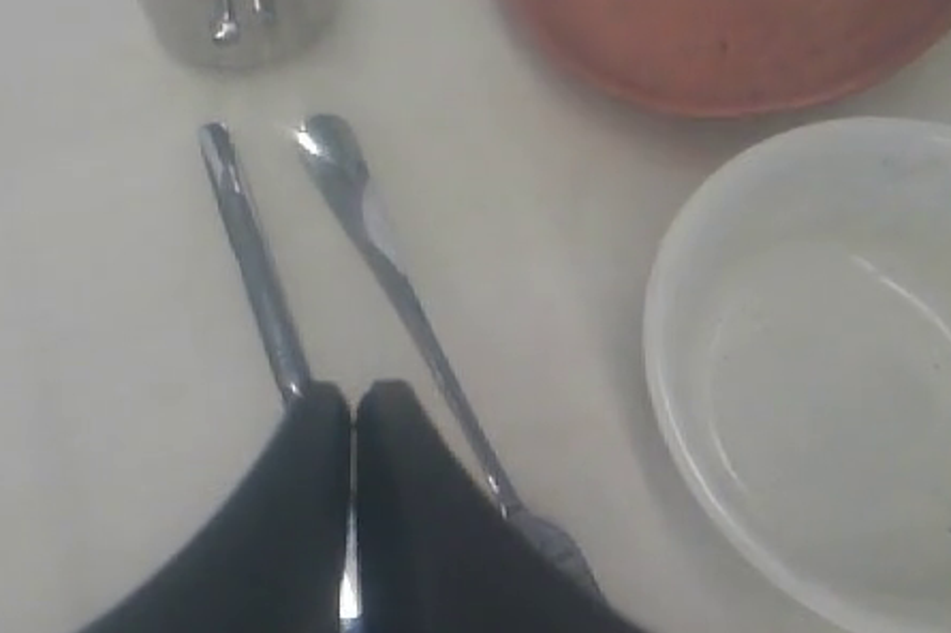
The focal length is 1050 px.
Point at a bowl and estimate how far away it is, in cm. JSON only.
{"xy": [845, 319], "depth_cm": 29.0}
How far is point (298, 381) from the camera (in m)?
0.300
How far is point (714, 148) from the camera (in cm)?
32.9
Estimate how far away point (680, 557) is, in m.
0.276
